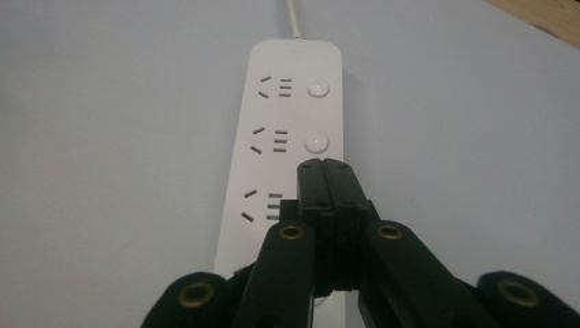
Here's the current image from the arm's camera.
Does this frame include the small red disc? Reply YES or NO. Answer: NO
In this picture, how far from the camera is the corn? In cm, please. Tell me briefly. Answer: I don't see any corn in this image.
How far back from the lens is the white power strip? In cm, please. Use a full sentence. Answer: The scene depth at the white power strip is 17.9 cm.
